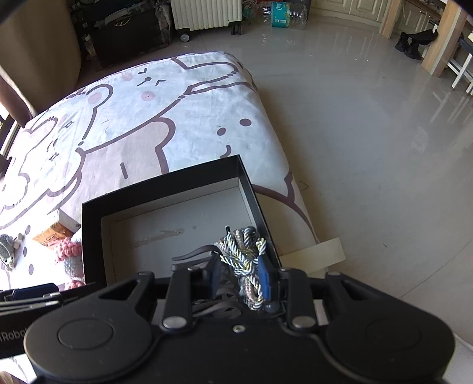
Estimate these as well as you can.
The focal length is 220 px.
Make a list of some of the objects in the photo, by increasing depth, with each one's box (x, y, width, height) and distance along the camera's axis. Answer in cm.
1. pink gray knitted toy: [55, 237, 30, 52]; 21.0 cm
2. small orange box: [33, 209, 47, 40]; 22.8 cm
3. black box: [82, 155, 198, 131]; 26.9 cm

